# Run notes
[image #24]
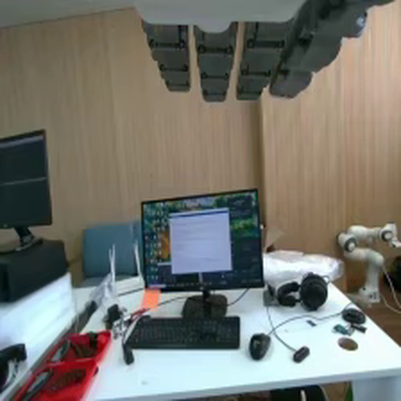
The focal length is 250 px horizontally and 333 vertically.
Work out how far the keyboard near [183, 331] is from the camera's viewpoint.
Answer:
38.2 inches
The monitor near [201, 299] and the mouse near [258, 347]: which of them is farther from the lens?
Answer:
The monitor
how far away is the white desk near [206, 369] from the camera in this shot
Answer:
31.6 inches
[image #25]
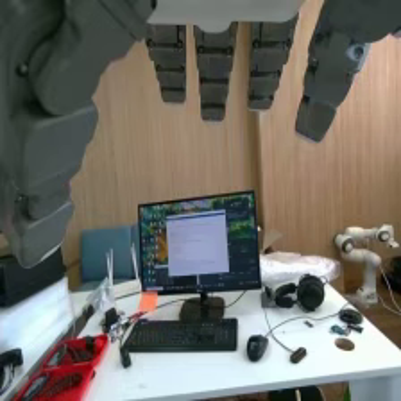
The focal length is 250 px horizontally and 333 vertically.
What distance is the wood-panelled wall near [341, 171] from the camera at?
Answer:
104.7 inches
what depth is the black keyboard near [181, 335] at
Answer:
37.8 inches
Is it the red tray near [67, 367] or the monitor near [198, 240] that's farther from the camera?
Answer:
The monitor
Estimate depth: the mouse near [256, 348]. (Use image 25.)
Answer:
32.4 inches
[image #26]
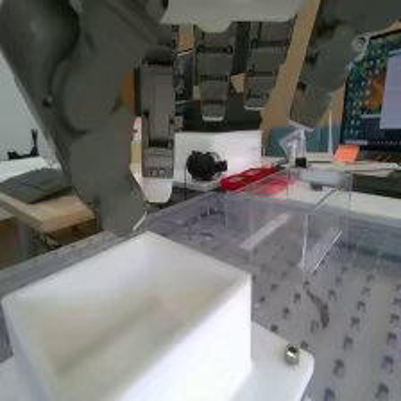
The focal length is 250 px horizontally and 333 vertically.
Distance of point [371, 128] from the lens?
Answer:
36.3 inches
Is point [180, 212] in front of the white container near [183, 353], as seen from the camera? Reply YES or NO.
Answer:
NO
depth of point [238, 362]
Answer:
5.9 inches
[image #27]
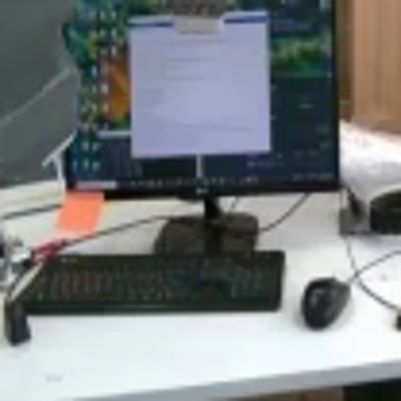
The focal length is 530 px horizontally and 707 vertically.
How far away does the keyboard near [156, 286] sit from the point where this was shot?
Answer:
36.7 inches
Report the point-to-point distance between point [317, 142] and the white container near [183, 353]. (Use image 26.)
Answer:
102.2 inches
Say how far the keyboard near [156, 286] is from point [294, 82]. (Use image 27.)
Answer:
15.0 inches
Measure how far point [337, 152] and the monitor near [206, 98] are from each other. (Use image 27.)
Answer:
10.5 inches
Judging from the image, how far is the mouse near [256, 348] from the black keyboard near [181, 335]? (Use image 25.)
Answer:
11.8 inches
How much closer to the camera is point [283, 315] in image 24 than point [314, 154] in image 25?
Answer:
63.4 inches
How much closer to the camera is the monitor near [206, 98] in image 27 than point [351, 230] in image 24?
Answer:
57.4 inches
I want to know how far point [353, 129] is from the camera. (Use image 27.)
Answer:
42.9 inches
